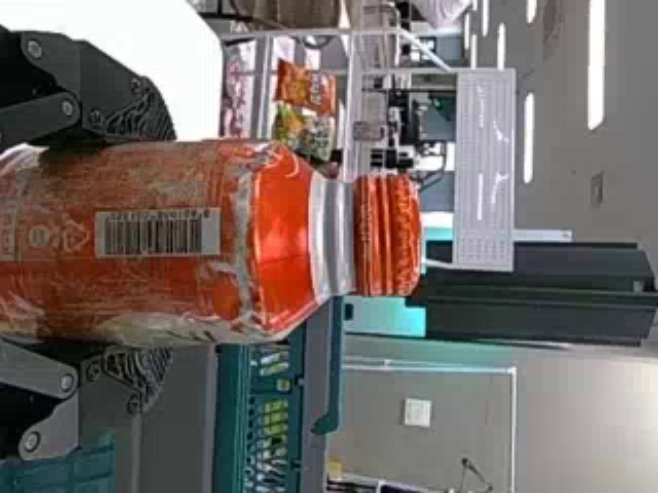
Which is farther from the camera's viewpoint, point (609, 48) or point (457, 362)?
point (609, 48)

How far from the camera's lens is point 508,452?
6.831 ft

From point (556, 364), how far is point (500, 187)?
3.499ft

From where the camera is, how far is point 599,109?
399.1cm

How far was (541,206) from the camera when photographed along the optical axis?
5308mm

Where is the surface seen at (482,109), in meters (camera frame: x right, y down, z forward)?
(0.522, -0.466, 1.500)

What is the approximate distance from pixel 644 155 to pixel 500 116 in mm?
2405

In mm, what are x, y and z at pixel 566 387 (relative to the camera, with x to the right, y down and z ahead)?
(1104, 655, 2037)

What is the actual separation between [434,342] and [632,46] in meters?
3.119

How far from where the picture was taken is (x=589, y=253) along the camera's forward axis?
1.478 m

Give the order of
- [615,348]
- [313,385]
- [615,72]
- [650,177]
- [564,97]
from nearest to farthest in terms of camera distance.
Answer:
[313,385] → [615,348] → [650,177] → [615,72] → [564,97]

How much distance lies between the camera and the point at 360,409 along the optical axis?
222.9 cm

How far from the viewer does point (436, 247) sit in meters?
1.589

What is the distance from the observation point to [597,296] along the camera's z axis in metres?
1.347

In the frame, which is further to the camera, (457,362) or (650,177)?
(650,177)

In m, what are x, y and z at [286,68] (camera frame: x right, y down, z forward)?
(-0.142, -0.604, 1.510)

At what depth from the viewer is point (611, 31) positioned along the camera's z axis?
3.917 meters

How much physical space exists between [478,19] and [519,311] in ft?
23.897

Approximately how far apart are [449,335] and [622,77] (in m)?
3.376

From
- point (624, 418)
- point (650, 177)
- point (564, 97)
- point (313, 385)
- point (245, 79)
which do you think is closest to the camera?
point (313, 385)

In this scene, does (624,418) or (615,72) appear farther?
(615,72)

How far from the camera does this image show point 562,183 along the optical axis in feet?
15.435

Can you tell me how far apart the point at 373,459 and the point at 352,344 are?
0.573 metres
